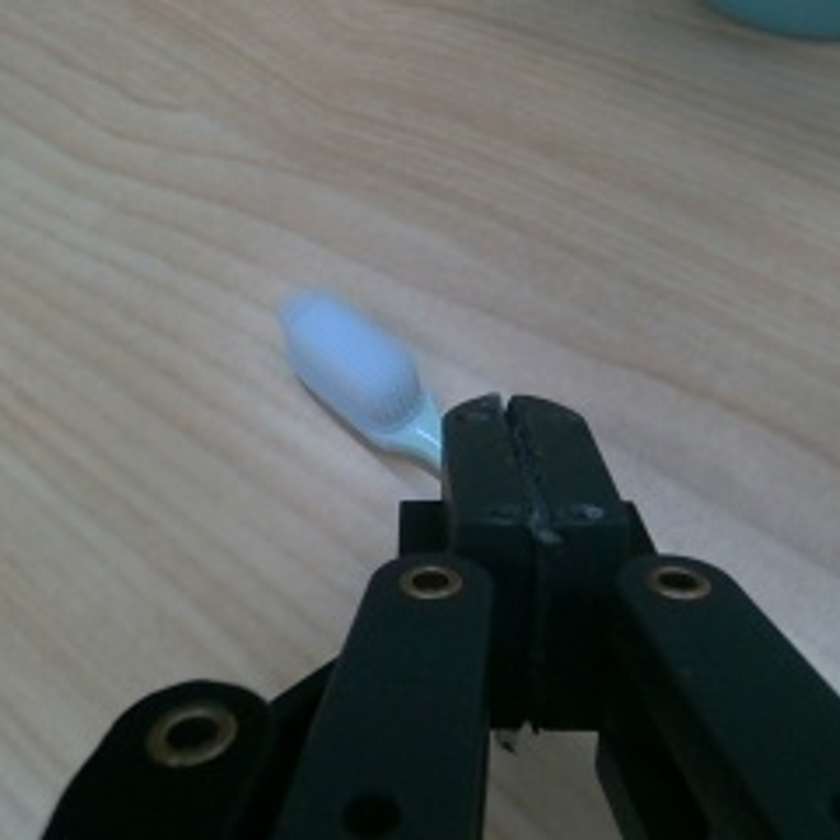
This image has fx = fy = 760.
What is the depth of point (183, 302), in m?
0.141
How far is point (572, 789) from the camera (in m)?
0.090
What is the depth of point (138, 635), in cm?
11.6
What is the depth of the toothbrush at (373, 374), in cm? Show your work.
Real size: about 1.6 cm
Edges: (334, 414), (401, 347)
Size in pixels = sqrt((401 - 334)^2 + (414 - 347)^2) = 95 px
Distance = focal length * real size / size in pixels = 760 * 1.6 / 95 = 12.8 cm
